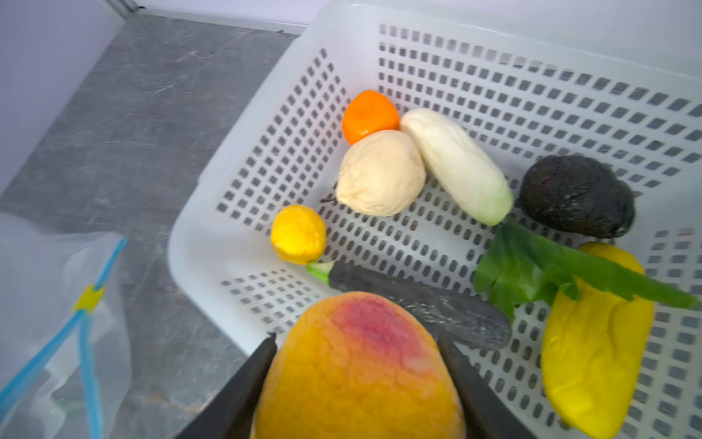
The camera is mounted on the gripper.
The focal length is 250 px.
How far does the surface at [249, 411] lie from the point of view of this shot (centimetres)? 7.0
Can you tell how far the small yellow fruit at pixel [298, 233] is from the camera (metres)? 0.215
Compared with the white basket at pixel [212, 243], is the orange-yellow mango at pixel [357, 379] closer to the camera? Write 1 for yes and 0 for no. 1
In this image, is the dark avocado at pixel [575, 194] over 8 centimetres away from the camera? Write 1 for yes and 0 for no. 1
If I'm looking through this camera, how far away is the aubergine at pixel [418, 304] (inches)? 7.7
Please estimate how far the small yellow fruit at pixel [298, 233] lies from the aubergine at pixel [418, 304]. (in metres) 0.113
